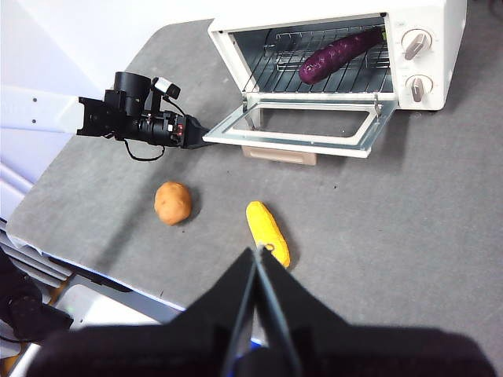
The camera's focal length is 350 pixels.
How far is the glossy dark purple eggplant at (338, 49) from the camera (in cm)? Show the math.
True span ≈ 3.9 cm
Endpoints: (334, 42), (346, 63)
Span in the image = √((346 − 334)² + (63 − 42)²) = 24 px
Distance = focal length × true span / span in the image = 350 × 3.9 / 24 = 56.9 cm
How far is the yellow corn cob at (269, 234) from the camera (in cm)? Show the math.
True span ≈ 4.4 cm
Endpoints: (254, 242), (280, 229)
Span in the image = √((280 − 254)² + (242 − 229)²) = 29 px
Distance = focal length × true span / span in the image = 350 × 4.4 / 29 = 53.1 cm
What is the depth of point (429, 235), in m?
0.47
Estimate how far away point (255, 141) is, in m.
0.57
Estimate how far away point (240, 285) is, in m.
0.10
